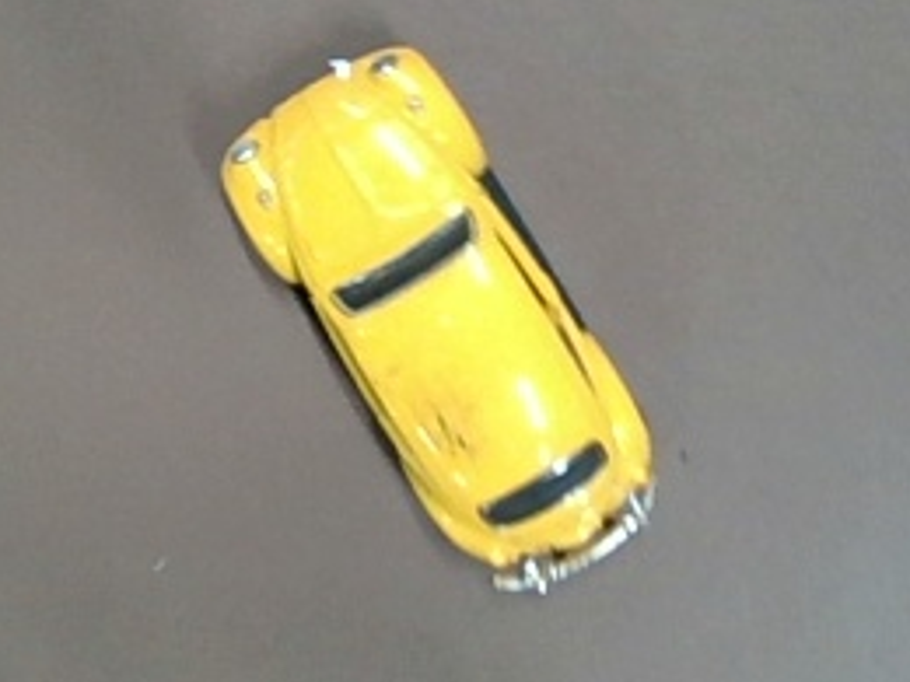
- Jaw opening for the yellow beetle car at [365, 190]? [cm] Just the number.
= 4.2
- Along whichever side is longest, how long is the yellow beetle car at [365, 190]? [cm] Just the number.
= 10.9
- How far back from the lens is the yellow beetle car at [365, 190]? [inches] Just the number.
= 9.5
